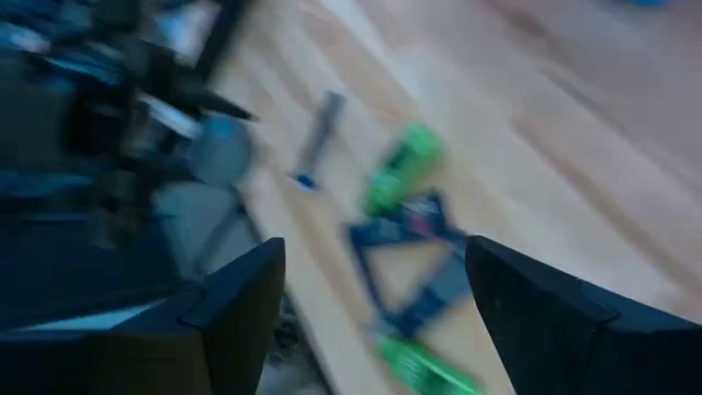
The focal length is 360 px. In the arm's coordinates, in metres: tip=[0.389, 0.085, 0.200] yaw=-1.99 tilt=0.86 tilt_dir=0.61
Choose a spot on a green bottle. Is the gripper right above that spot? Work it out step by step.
Green bottle: pixel (410, 162)
Going straight down, the gripper lands at: (566, 233)
Offset right in the image ≈ -0.112 m
Offset up in the image ≈ 0.058 m
Image right, in the arm's axes = (cos(yaw), sin(yaw)) = (cos(-1.99), sin(-1.99)) = (-0.407, -0.913)
Image up, in the arm's axes = (-sin(yaw), cos(yaw)) = (0.913, -0.407)
Move = offset right × image right + offset up × image up = -0.112 × (-0.407, -0.913) + 0.058 × (0.913, -0.407) = (0.099, 0.079) m
New position = tip + move = (0.389, 0.085) + (0.099, 0.079) = (0.488, 0.164) m
Length of the move = √(0.099² + 0.079²) = 0.127 m
Lined up (within 0.02 m)? 0.127 ≥ 0.02, so no
